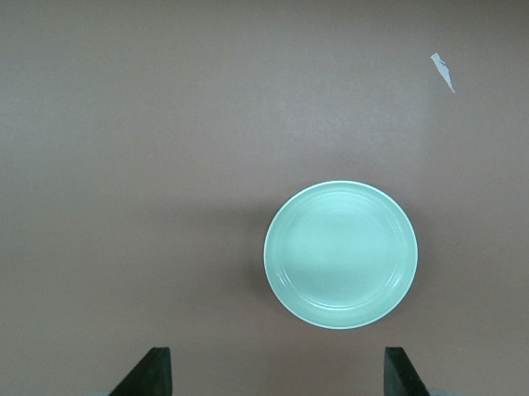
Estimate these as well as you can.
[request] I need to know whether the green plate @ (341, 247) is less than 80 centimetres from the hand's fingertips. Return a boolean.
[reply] True
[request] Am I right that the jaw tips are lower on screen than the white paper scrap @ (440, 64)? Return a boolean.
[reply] True
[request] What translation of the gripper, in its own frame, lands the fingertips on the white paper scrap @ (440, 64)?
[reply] 18.4 centimetres right, 22.8 centimetres up, 30.5 centimetres forward
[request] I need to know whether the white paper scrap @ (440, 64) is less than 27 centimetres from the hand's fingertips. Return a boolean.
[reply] False
